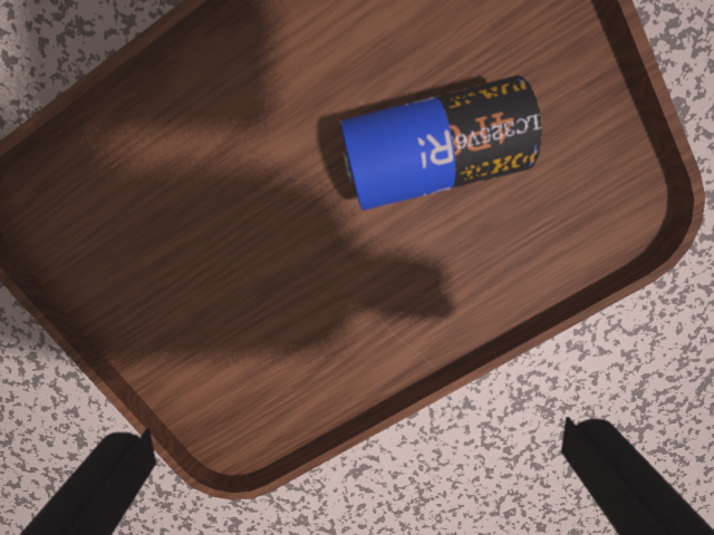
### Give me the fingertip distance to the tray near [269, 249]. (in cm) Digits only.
7.1

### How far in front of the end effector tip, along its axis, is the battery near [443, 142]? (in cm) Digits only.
3.3

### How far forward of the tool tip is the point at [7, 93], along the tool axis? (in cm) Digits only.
6.2

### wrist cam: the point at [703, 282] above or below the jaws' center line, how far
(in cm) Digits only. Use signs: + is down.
-1.6

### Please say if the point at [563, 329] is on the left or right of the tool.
right

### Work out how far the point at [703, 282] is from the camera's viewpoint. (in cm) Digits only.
14.2

